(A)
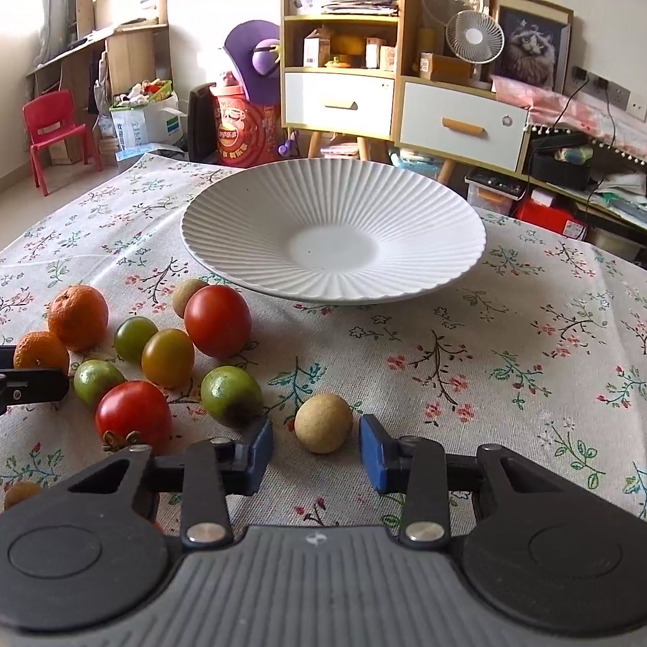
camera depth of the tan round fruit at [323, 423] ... 14.8 centimetres
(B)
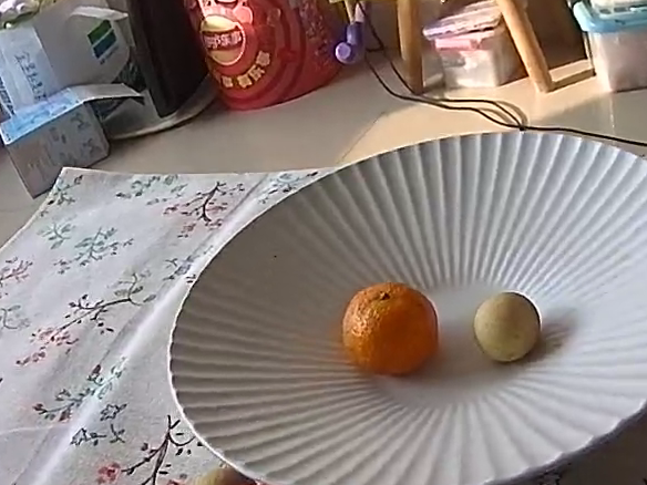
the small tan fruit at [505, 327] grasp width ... 2.5 centimetres
